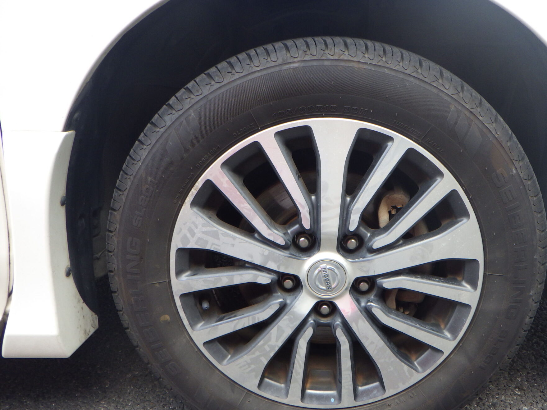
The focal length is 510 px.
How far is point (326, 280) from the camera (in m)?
0.718
